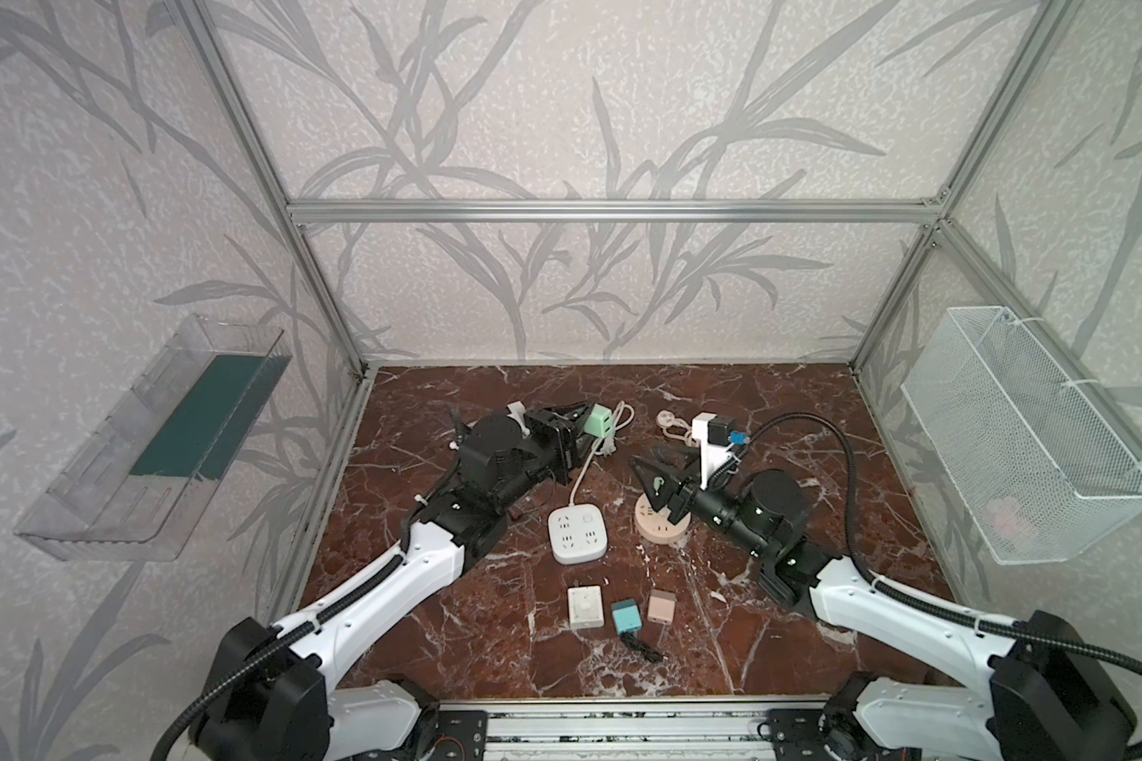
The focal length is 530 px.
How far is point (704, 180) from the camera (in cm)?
95.1
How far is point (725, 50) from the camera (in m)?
0.80
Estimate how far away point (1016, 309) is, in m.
0.80
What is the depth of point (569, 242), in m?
1.05
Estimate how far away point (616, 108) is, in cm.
85.6
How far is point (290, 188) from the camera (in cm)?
94.1
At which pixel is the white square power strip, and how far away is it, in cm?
(578, 532), 93.5 cm
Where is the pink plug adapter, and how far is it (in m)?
(662, 607), 0.857 m
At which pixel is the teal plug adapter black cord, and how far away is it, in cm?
(626, 614), 85.4 cm
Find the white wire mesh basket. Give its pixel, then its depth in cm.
(1054, 494), 62.2 cm
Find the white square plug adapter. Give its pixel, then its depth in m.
(585, 605), 0.853 m
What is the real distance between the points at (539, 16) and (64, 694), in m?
1.03
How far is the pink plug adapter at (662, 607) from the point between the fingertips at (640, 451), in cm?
29.1
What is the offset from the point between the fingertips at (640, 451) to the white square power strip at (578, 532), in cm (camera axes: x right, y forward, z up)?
-9.1, 19.2, -15.9
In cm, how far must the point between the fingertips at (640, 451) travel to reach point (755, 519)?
19.3
